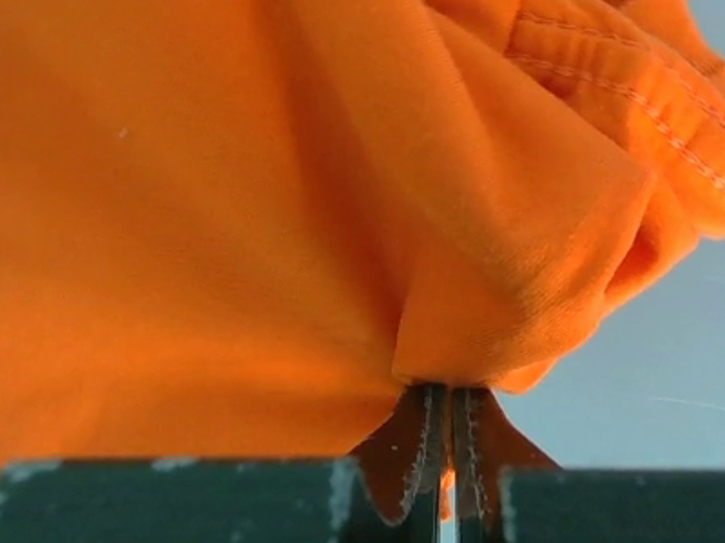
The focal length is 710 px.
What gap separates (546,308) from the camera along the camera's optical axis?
0.135 metres

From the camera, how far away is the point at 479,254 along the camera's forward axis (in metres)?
0.137

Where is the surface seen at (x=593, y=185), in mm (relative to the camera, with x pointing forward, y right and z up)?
(136, 46, 17)

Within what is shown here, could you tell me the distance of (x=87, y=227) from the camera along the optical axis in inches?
7.05

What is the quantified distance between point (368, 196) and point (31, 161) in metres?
0.085

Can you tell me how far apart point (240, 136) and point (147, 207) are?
0.029 metres

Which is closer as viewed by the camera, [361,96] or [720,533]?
[720,533]

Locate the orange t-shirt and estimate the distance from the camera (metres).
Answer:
(133, 151), 0.171 metres

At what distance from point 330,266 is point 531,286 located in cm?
4.9

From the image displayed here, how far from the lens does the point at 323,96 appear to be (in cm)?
15.7

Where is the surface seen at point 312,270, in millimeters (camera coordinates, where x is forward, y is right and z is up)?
(163, -11, 1)

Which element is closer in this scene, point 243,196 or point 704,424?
point 243,196

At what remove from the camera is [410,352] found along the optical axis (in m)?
0.139

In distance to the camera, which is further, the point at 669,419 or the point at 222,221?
the point at 669,419

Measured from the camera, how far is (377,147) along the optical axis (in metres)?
0.148

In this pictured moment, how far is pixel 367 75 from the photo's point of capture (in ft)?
0.479

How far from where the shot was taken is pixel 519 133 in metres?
0.143

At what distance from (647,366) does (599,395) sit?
3.2cm
